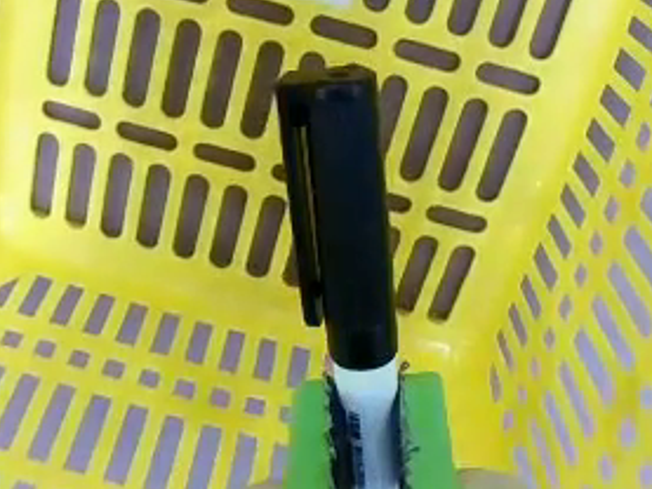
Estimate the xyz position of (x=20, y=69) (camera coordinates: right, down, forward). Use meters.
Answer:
(-0.104, -0.058, 0.271)

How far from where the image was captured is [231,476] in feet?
0.84

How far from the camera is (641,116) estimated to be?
22.7cm

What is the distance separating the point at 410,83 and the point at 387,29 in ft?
0.06

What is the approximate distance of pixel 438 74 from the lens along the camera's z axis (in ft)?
0.87

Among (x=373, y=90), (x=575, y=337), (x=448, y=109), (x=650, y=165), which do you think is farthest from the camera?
(x=448, y=109)

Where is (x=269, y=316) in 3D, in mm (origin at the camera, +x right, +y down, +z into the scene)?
(-21, 27, 312)

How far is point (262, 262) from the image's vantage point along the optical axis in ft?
1.00

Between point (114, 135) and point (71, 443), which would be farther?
point (114, 135)

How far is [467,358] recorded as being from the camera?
1.026ft

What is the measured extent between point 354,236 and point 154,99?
0.17m

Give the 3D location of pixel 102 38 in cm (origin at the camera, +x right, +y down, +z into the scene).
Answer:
(-7.4, -6.7, 26.8)

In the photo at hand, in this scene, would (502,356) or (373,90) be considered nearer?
(373,90)

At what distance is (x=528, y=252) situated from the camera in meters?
0.29

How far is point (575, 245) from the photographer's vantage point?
25.5cm

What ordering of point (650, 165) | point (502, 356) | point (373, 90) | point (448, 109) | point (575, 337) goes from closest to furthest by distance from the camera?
point (373, 90), point (650, 165), point (575, 337), point (448, 109), point (502, 356)

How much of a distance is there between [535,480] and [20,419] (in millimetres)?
159

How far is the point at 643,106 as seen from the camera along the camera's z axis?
226 mm

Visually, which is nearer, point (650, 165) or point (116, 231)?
point (650, 165)

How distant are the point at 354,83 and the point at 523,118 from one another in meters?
0.17

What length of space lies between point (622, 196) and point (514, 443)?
89 millimetres

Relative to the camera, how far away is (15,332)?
0.906 ft
